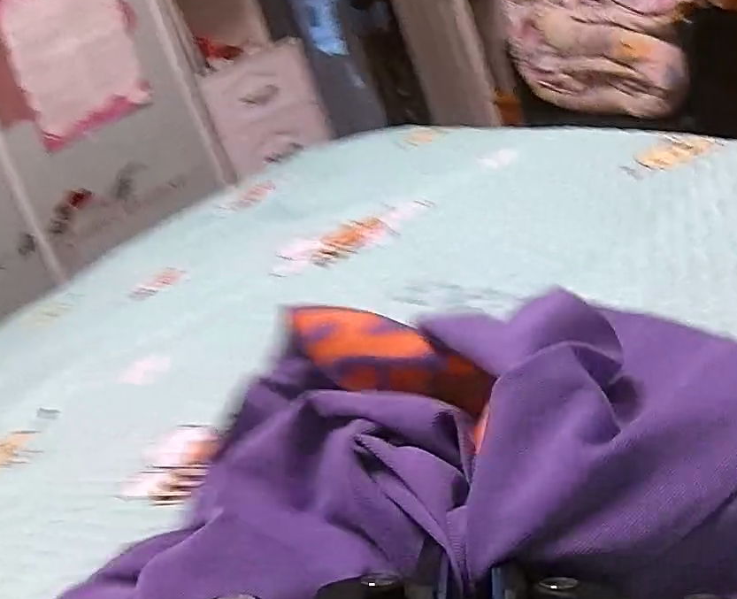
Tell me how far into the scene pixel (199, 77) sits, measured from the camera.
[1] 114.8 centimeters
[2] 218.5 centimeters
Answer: [2]
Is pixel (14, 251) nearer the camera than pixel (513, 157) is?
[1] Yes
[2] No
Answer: [2]
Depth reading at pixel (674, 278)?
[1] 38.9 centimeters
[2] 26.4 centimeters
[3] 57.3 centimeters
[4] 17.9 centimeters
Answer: [1]
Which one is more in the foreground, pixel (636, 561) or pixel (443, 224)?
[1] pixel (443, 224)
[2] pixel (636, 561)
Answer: [2]
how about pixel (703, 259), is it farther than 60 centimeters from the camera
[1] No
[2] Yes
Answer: [1]
